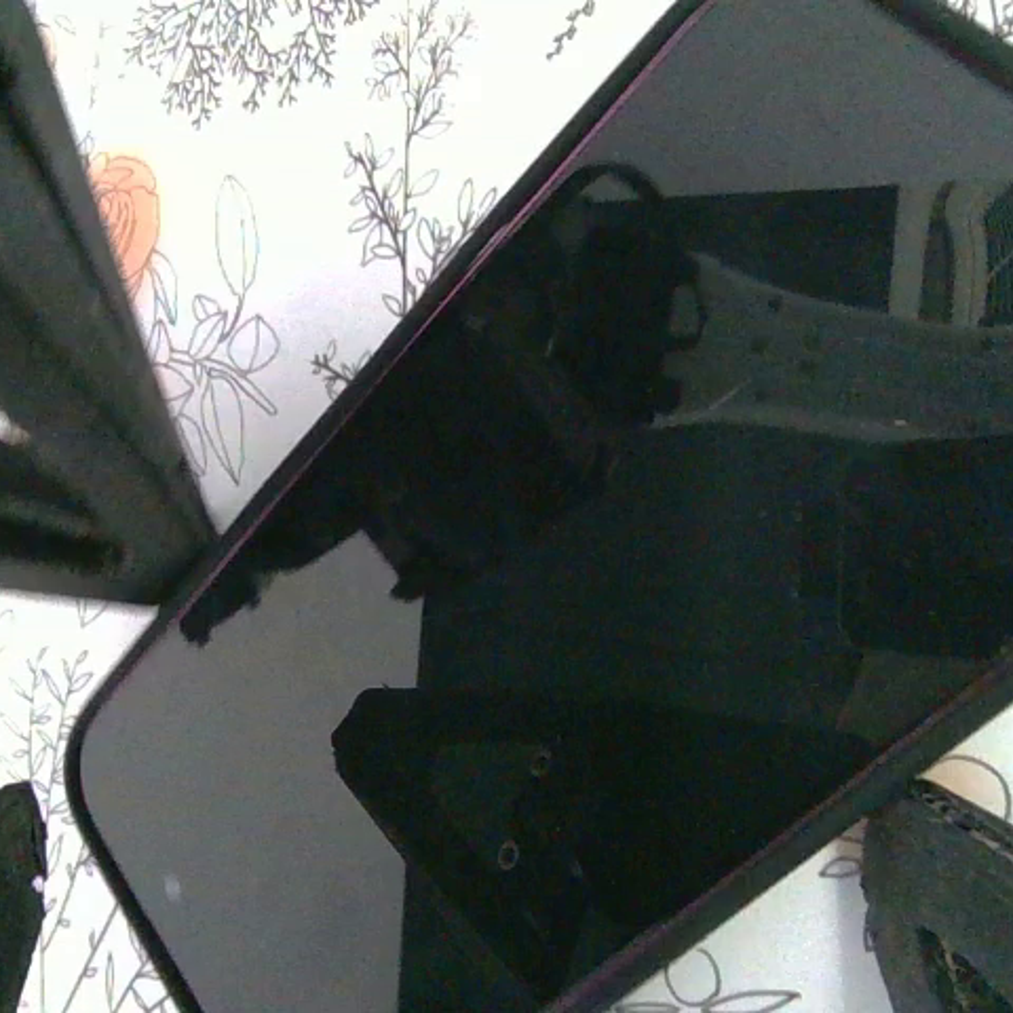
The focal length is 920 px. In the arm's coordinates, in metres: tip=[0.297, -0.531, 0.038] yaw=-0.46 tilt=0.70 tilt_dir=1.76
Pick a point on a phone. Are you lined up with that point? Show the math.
Phone: pixel (824, 391)
Going straight down, the gripper lands at: (505, 808)
Offset right in the image ≈ 0.036 m
Offset up in the image ≈ 0.046 m
Image right, in the arm's axes = (cos(yaw), sin(yaw)) = (cos(-0.46), sin(-0.46)) = (0.896, -0.444)
Image up, in the arm's axes = (-sin(yaw), cos(yaw)) = (0.444, 0.896)
Move = offset right × image right + offset up × image up = 0.036 × (0.896, -0.444) + 0.046 × (0.444, 0.896) = (0.053, 0.025) m
Goal = tip + move = (0.297, -0.531) + (0.053, 0.025) = (0.350, -0.506) m
Length of the move = √(0.053² + 0.025²) = 0.059 m
Lined up (within 0.02 m)? 0.059 ≥ 0.02, so no
